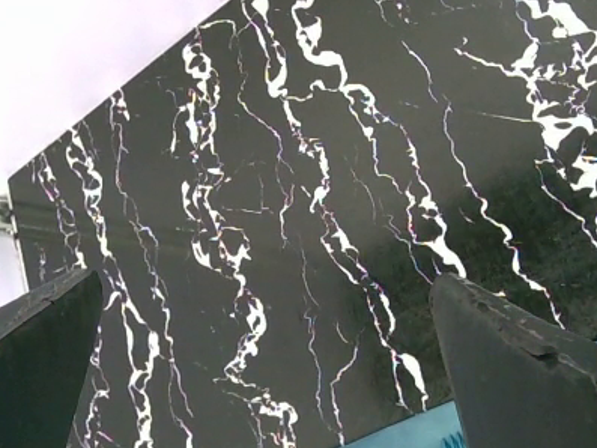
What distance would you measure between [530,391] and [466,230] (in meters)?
0.289

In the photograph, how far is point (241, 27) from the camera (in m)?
0.492

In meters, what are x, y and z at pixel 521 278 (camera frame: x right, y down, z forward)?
(0.134, 0.033, 0.360)

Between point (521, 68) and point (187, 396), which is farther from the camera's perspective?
point (187, 396)

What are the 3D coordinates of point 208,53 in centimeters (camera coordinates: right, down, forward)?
(-7.9, -14.9, 50.7)

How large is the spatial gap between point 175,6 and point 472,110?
26.3 centimetres

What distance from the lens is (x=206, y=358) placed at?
1.528 feet

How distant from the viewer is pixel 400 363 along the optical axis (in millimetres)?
389

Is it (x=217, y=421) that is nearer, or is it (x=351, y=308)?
(x=351, y=308)

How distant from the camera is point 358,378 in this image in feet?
1.319

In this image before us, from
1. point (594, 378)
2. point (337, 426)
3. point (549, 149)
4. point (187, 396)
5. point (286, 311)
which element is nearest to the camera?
point (594, 378)

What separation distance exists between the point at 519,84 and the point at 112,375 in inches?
15.84

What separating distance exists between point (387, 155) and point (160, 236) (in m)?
0.213

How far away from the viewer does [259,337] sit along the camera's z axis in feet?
1.459

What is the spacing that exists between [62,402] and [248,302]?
12.98 inches

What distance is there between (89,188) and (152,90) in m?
0.115

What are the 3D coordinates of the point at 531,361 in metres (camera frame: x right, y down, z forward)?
(0.038, 0.023, 0.098)

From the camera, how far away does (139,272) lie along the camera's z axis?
1.684 ft

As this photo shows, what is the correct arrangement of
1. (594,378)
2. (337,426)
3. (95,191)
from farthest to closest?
1. (95,191)
2. (337,426)
3. (594,378)

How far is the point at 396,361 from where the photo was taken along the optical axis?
391mm

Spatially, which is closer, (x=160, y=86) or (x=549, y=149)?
(x=549, y=149)

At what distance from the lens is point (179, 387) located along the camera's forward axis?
0.476 m

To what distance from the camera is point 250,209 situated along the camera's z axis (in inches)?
18.24
